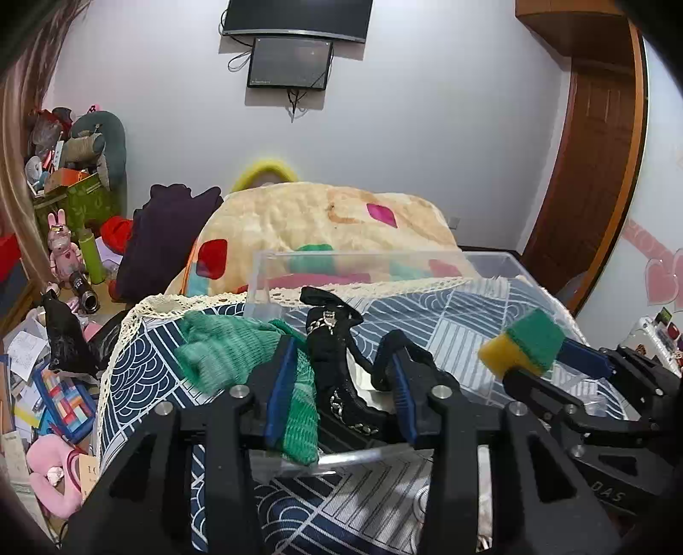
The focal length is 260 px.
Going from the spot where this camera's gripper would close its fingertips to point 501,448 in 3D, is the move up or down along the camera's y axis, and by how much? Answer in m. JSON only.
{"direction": "down", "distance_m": 0.020}

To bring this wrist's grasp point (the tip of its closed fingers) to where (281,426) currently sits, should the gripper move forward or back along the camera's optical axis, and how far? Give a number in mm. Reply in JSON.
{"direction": "back", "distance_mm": 55}

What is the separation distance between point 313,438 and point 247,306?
3.66 inches

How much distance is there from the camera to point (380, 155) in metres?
1.398

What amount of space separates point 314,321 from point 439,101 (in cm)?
163.3

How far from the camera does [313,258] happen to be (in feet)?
0.717

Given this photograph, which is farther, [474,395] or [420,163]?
[420,163]

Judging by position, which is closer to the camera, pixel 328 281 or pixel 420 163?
pixel 328 281

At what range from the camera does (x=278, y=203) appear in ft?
2.106

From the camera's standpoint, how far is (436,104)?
1.242m

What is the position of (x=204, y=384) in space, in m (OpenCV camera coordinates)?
(-0.066, 0.052, 0.107)

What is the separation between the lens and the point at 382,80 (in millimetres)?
1126

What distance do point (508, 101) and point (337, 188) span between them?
159.0cm

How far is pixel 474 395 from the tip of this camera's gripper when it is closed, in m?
0.144

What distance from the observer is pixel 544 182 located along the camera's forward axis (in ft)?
5.413

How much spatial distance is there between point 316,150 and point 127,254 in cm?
111.6

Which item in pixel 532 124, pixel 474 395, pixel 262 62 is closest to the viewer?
pixel 474 395

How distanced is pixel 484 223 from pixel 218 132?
6.357 feet

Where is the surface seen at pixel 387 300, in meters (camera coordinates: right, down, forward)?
(0.048, 0.025, 0.275)

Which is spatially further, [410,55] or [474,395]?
[410,55]

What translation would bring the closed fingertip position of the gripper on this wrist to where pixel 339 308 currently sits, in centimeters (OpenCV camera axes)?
(-0.1, -1.6, 3.0)

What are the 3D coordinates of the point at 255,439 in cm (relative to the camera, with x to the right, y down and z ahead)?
(-2.6, 4.8, 6.4)

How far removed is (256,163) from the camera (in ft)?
4.233

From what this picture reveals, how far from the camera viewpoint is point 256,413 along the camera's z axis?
2.80 inches

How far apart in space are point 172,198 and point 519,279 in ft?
2.587

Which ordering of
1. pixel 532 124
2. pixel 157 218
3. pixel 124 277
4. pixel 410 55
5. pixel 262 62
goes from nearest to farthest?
1. pixel 124 277
2. pixel 157 218
3. pixel 262 62
4. pixel 410 55
5. pixel 532 124

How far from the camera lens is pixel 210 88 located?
0.976 meters
